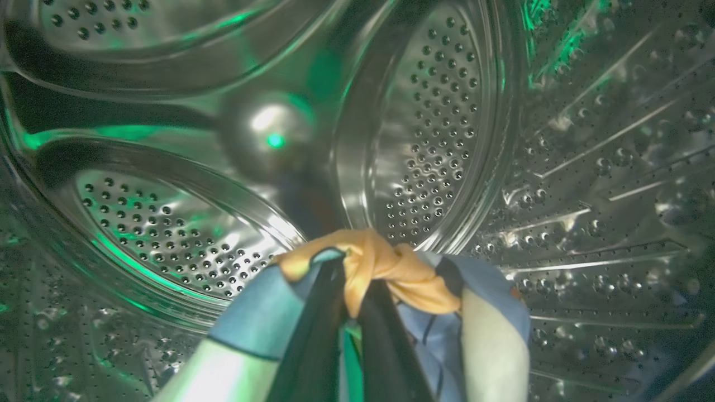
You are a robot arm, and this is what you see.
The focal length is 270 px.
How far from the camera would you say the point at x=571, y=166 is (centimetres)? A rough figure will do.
24
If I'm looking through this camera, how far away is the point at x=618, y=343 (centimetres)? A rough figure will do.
18
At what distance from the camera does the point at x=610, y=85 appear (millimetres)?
203
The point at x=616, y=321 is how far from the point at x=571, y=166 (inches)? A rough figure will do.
5
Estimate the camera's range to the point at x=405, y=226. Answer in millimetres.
331
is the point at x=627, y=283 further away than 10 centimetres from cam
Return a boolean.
true
